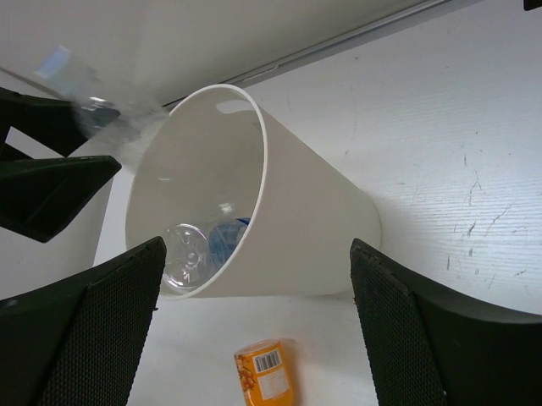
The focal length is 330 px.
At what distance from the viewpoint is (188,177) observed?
1.248 feet

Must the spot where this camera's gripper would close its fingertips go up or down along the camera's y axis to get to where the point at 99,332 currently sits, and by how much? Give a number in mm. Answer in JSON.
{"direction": "down", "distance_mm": 19}

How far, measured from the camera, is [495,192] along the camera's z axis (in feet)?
1.141

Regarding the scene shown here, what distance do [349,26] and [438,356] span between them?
587mm

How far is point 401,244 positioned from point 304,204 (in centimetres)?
19.9

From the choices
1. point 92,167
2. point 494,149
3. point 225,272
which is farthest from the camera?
point 494,149

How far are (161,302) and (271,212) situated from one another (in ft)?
1.789

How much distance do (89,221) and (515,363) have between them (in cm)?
112.3

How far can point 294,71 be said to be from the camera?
1.948 ft

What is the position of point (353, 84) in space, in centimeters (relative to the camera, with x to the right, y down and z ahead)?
(12.5, -18.8, 50.2)

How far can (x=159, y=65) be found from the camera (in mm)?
729

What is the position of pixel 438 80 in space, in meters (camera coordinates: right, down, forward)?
(0.212, -0.162, 0.417)

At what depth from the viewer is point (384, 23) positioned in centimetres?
50.4

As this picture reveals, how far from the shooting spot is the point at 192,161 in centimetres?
37.5

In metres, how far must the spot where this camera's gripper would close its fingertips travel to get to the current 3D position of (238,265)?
0.083

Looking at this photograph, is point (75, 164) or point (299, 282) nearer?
point (75, 164)

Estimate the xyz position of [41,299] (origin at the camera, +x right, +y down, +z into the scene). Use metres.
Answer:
(-0.056, 0.022, 0.080)

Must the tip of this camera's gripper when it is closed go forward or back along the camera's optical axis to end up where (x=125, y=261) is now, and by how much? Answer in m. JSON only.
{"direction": "back", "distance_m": 0.039}

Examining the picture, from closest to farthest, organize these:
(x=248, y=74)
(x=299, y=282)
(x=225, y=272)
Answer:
(x=225, y=272), (x=299, y=282), (x=248, y=74)

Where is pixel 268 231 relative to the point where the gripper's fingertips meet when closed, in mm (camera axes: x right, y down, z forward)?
(5, 0, 82)

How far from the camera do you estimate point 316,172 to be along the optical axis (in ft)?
0.915

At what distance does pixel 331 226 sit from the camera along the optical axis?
29.6 centimetres

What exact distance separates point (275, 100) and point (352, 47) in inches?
6.20

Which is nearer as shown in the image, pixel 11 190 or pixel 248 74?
pixel 11 190

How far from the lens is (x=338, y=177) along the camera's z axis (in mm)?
335

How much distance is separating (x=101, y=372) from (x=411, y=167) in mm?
402
